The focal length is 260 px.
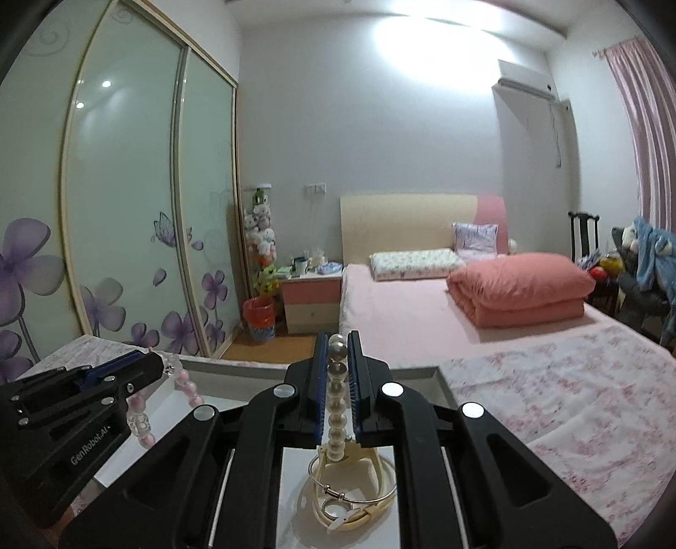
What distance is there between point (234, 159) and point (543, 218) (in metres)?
3.03

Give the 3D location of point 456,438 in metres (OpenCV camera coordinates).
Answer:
(0.036, 0.049, 0.061)

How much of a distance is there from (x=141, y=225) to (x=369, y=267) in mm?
1589

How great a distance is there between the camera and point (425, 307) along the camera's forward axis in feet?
4.13

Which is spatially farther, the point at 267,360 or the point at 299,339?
the point at 299,339

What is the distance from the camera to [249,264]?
2.16 meters

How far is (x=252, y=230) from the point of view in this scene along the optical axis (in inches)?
78.33

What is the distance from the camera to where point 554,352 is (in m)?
0.28

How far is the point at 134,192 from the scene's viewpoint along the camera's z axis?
0.94 metres

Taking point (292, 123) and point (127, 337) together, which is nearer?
point (127, 337)

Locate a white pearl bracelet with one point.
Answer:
(337, 414)

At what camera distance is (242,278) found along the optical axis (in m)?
2.20

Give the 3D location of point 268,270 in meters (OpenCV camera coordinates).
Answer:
(-0.560, -0.032, 2.057)

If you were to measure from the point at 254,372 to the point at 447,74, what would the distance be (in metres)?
2.74

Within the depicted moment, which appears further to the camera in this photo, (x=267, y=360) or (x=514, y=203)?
(x=514, y=203)

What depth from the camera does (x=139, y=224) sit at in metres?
1.00

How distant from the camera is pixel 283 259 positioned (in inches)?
88.10

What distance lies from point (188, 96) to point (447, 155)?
2.09 meters

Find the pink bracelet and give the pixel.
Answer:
(142, 416)
